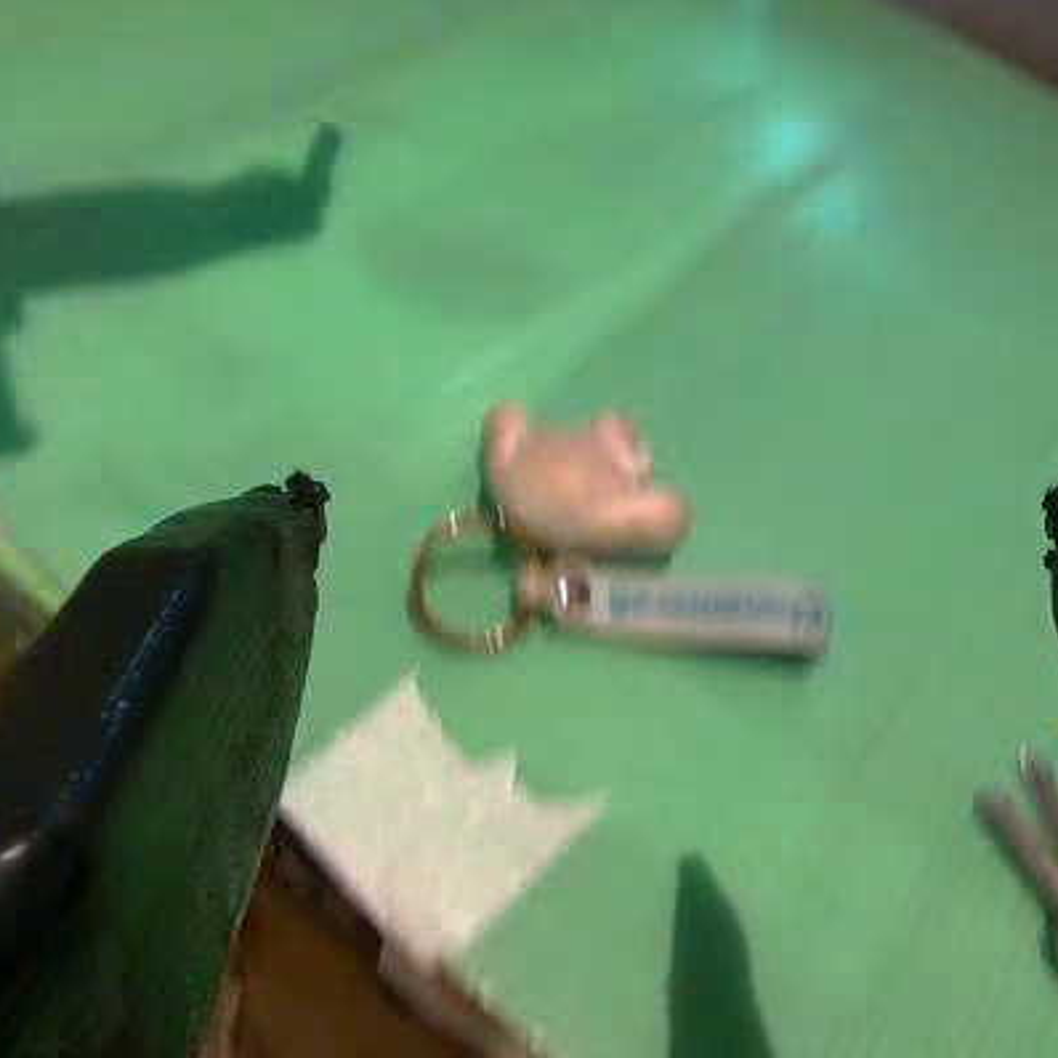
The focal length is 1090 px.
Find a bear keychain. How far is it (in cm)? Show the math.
Location: (578, 501)
Opposite edges: (618, 638), (622, 418)
Span in the image = √((622 - 618)² + (638 - 418)²) = 220 px
Physical span ≈ 5.2 cm
Depth = focal length · physical span / span in the image = 1090 · 5.2 / 220 = 25.8 cm
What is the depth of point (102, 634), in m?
0.069
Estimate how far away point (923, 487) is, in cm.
31.1
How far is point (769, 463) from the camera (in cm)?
30.2
